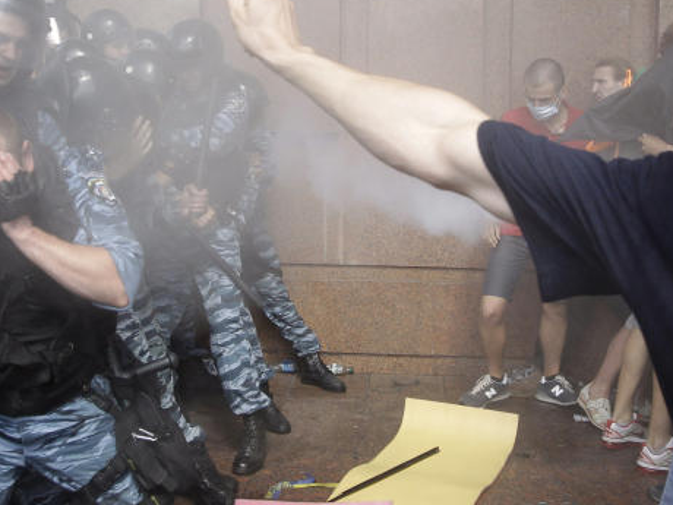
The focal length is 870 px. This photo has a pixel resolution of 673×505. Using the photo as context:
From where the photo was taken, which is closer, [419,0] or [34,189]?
[34,189]

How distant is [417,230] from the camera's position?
20.9 feet

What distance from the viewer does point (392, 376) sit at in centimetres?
638

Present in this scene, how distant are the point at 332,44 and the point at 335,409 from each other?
8.90 feet

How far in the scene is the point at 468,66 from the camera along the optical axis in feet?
20.6

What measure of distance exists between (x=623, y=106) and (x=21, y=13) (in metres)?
3.10

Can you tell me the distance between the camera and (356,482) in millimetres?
4100

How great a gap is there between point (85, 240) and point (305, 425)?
2.78 metres

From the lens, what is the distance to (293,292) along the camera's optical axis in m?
6.52

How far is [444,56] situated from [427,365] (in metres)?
2.28

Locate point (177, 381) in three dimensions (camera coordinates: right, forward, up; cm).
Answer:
(-105, 590, -86)

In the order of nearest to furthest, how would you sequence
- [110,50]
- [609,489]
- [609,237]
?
[609,237], [609,489], [110,50]

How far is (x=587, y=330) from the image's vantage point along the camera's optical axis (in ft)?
19.8

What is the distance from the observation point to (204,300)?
5.20 meters

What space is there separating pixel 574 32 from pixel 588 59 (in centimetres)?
22

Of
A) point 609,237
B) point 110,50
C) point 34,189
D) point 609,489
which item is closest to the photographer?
point 609,237

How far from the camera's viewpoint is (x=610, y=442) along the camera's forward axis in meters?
5.10

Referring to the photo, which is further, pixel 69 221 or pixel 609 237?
pixel 69 221

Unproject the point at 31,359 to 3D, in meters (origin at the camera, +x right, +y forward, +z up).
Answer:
(-0.95, 2.77, -0.33)

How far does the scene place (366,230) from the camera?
643cm

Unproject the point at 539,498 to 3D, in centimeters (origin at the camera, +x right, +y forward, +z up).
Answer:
(104, 440, -125)

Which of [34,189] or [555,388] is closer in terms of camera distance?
[34,189]

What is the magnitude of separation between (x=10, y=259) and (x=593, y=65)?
15.5 feet
